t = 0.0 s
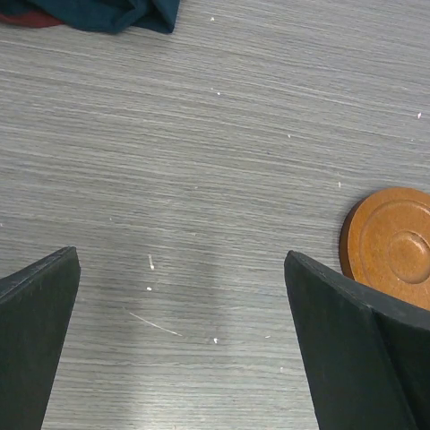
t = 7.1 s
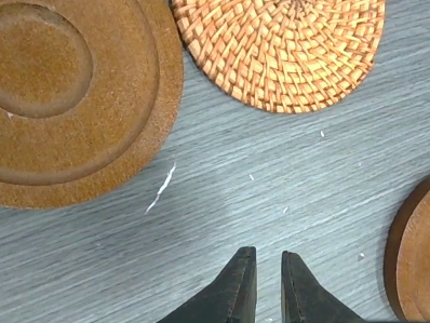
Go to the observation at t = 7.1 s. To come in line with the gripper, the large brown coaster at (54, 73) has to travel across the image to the right.
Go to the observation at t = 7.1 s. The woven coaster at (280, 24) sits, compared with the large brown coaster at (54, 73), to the right in the photo.
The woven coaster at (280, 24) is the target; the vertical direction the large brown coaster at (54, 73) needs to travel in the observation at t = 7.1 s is up.
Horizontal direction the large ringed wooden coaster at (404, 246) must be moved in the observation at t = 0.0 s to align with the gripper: left.
